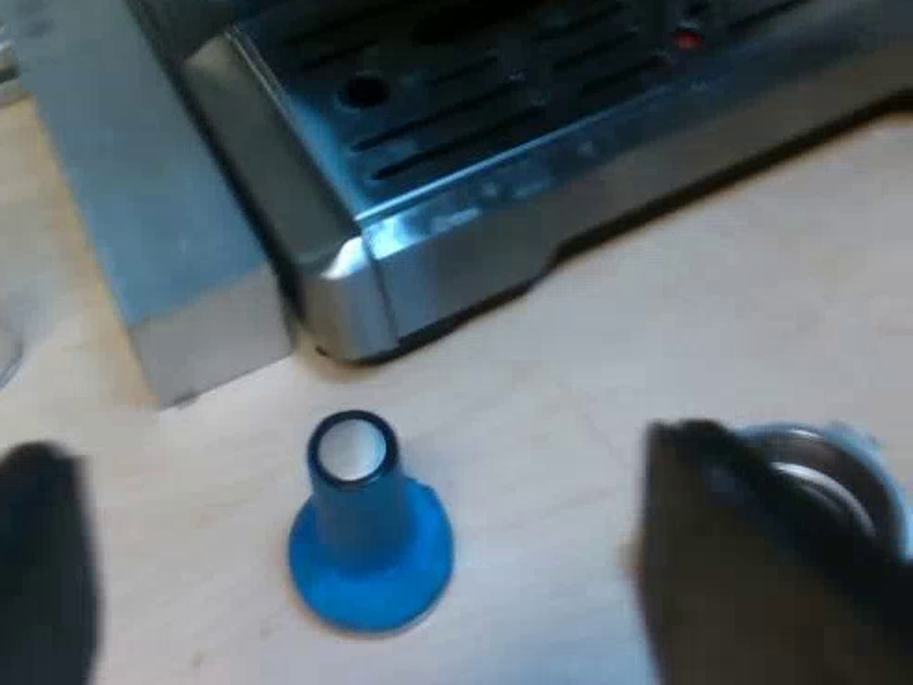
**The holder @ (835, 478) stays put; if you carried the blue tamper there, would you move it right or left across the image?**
Right.

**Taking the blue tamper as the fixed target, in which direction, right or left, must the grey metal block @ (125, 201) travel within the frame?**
Right.

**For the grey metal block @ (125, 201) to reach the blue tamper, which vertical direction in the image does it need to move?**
Down.

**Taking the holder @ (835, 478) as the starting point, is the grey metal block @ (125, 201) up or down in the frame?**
Up.

